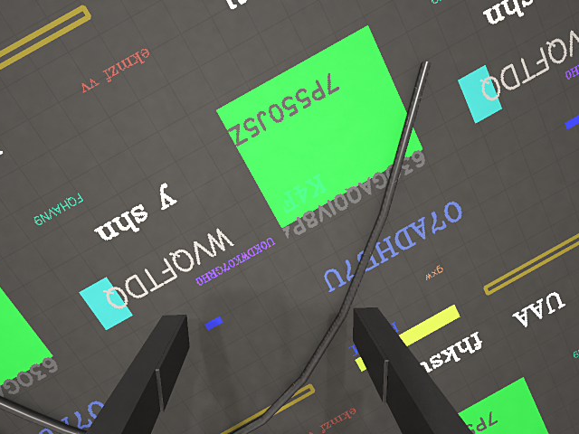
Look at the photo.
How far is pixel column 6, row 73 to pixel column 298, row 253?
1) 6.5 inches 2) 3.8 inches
1

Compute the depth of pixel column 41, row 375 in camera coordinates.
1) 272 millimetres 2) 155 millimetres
2

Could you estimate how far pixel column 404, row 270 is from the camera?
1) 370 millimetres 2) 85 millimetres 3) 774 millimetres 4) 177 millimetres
4

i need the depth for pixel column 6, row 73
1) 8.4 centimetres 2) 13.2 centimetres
2

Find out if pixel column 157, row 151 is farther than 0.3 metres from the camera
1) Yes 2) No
2

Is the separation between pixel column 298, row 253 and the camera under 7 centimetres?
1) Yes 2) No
2

